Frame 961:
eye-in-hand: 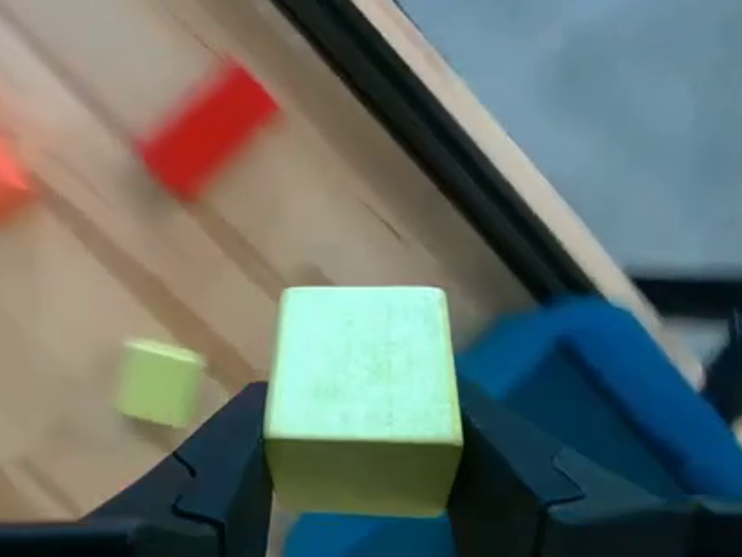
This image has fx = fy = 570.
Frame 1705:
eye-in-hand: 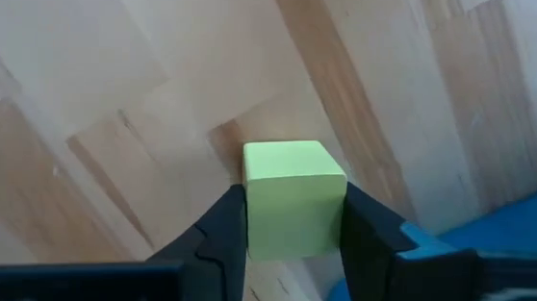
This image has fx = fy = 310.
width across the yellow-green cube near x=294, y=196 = 3 cm
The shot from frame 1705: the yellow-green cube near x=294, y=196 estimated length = 4 cm
